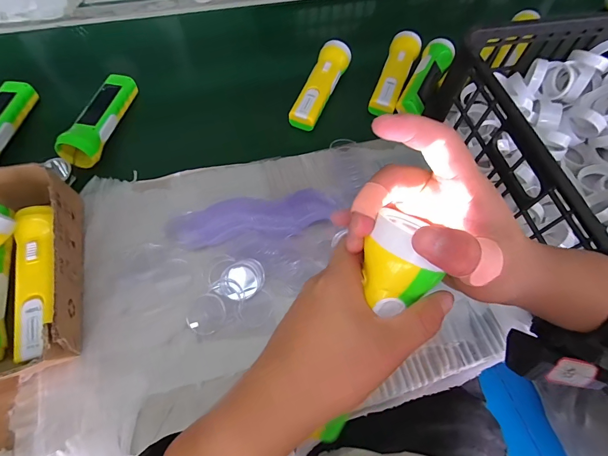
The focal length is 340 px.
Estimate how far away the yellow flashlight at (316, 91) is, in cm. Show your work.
Edge pixels: (342, 41), (299, 129)
Physical size ≈ 15.7 cm
Size in pixels = √((342 - 299)² + (129 - 41)²) = 98 px
Distance from the camera = focal length × physical size / size in pixels = 340 × 15.7 / 98 = 54.5 cm
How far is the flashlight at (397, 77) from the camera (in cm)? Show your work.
Edge pixels: (413, 31), (375, 115)
Physical size ≈ 15.6 cm
Size in pixels = √((413 - 375)² + (115 - 31)²) = 92 px
Distance from the camera = focal length × physical size / size in pixels = 340 × 15.6 / 92 = 57.7 cm
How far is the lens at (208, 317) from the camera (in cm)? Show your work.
Edge pixels: (207, 293), (206, 335)
Physical size ≈ 4.9 cm
Size in pixels = √((207 - 206)² + (335 - 293)²) = 42 px
Distance from the camera = focal length × physical size / size in pixels = 340 × 4.9 / 42 = 39.7 cm
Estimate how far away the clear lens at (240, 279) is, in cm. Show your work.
Edge pixels: (220, 278), (265, 278)
Physical size ≈ 5.3 cm
Size in pixels = 265 - 220 = 45 px
Distance from the camera = focal length × physical size / size in pixels = 340 × 5.3 / 45 = 40.0 cm
